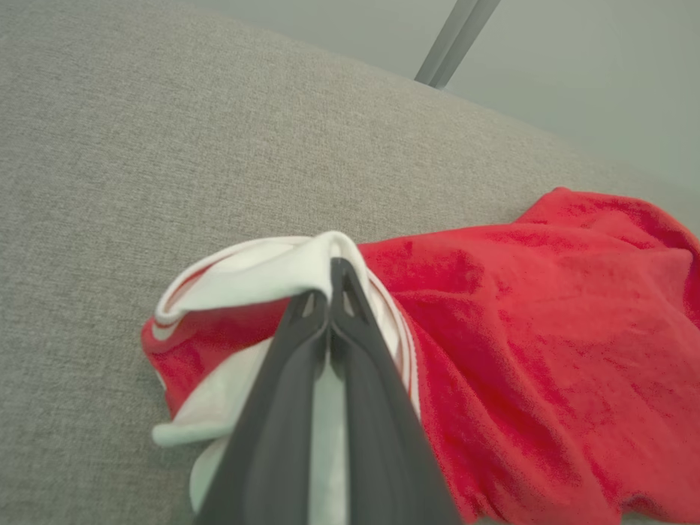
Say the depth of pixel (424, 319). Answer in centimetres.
14.8
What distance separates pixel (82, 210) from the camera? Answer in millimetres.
143
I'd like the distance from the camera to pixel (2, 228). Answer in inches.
5.0
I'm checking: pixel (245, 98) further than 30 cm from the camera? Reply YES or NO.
NO
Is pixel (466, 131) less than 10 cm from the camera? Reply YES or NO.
NO
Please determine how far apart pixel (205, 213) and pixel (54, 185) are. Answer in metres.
0.065
